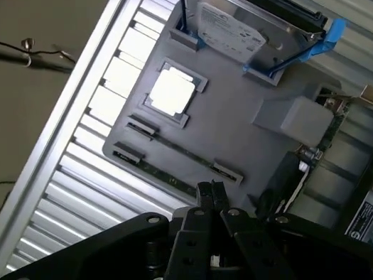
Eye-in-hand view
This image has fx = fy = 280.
[request] Tell me the width of the square processor chip at (x=171, y=92) in the real world. No need to be exact.
[reply] 42 mm
[request] closest to cam between the silver hard drive at (x=245, y=27) and the grey parts holder at (x=245, y=145)?
[reply] the silver hard drive
[request] What's the distance to the ram at (x=175, y=150) from the camera position? No need to be exact.
[reply] 318 mm
[request] Estimate the distance from the camera to the square processor chip at (x=171, y=92). No need to be exact.
[reply] 313 mm
